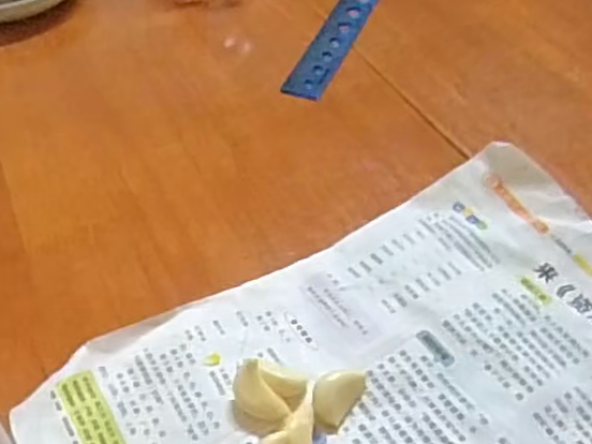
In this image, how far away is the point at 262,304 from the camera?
40.3cm

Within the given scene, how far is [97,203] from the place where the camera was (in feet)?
1.537

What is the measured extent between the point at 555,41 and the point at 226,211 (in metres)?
0.319

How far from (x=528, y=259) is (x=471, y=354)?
7.7cm

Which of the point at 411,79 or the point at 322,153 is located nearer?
the point at 322,153

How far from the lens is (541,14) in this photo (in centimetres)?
63.2

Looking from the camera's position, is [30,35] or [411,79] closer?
[411,79]

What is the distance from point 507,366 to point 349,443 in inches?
3.54

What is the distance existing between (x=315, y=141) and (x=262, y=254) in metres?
0.118

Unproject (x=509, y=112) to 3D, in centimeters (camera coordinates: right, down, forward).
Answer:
(15.0, -7.8, 53.7)

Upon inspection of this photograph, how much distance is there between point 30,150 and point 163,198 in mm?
110

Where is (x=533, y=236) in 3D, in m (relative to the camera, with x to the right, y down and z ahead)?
(0.135, 0.008, 0.437)

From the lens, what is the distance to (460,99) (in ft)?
1.808

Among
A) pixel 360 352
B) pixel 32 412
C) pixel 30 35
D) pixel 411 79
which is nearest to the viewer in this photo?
pixel 32 412

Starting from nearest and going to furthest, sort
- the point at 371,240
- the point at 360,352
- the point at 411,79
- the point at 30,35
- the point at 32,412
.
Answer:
1. the point at 32,412
2. the point at 360,352
3. the point at 371,240
4. the point at 411,79
5. the point at 30,35

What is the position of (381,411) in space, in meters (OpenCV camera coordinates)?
(0.040, 0.090, 0.362)

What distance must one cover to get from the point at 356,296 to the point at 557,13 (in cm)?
35.8

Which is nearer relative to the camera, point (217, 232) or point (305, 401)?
point (305, 401)

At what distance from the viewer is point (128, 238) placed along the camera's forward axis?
445mm

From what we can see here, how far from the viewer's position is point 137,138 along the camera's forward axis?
0.517m

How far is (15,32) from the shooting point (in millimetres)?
633

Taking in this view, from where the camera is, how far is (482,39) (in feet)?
2.002

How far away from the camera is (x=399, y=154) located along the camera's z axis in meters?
0.509
